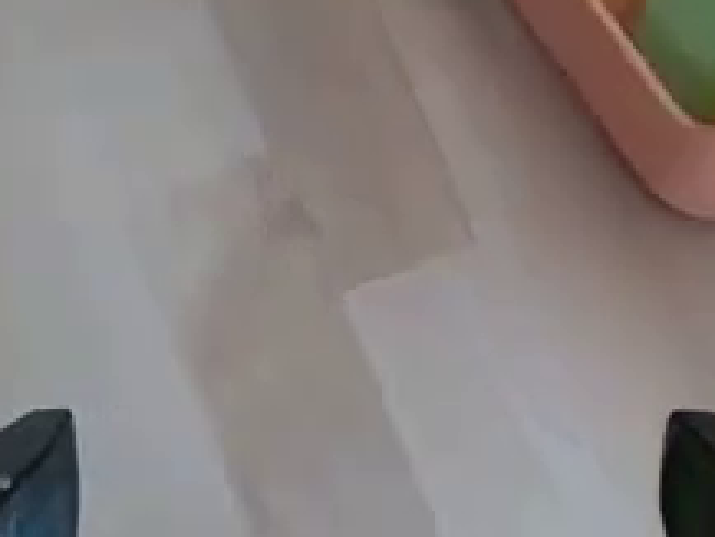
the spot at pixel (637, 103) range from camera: 11.5 inches
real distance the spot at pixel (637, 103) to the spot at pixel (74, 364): 6.6 inches
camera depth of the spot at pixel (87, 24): 12.5 inches
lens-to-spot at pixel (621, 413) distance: 11.9 inches
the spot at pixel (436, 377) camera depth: 11.8 inches
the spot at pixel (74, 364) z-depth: 11.3 inches
